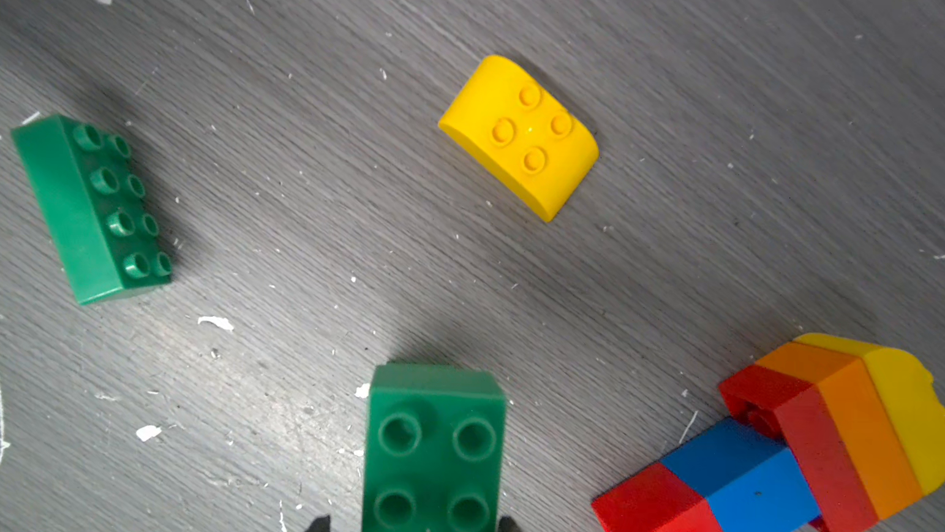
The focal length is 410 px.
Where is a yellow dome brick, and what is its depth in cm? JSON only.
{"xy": [517, 136], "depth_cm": 16.0}
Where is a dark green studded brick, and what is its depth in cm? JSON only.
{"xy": [432, 491], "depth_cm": 8.8}
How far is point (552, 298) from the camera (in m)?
0.186
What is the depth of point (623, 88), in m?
0.177
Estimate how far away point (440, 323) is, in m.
0.187
